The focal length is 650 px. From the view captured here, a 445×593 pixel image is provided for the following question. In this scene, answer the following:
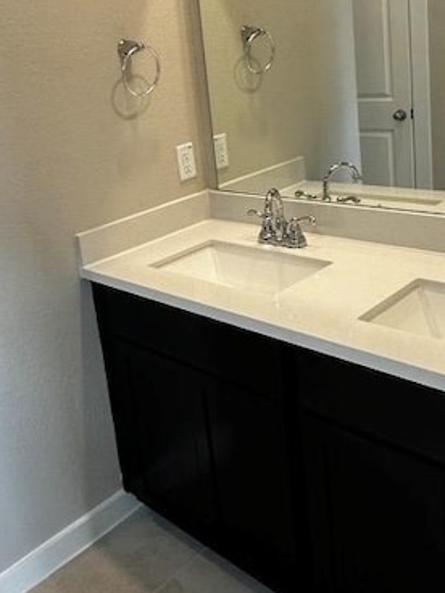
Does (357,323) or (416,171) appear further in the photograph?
(416,171)

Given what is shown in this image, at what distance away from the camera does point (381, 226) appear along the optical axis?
1792mm

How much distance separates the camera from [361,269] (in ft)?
5.44

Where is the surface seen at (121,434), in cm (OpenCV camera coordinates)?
(-32, 41, 207)

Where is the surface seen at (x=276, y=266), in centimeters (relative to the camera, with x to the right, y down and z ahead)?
(15, -10, 188)

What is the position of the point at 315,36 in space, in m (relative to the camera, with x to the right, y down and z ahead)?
(0.26, -0.75, 1.79)

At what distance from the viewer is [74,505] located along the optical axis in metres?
2.03

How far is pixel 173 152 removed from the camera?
2008mm

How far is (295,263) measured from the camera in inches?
72.0

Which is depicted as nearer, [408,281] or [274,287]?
[408,281]

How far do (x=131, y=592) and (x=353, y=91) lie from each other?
5.01ft

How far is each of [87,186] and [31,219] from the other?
0.66ft

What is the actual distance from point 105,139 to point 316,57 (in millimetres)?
654

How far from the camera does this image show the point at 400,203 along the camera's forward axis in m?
1.76

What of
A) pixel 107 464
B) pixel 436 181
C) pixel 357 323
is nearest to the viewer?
pixel 357 323

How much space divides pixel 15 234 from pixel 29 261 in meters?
0.09

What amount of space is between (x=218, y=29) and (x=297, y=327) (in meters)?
1.06

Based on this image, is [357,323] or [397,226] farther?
[397,226]

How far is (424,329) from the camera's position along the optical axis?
1543 mm

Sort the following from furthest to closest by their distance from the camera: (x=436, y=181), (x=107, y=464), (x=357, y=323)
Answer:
(x=107, y=464) → (x=436, y=181) → (x=357, y=323)

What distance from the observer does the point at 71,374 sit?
6.27ft

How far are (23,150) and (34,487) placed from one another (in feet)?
3.15

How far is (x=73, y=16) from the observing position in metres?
1.63
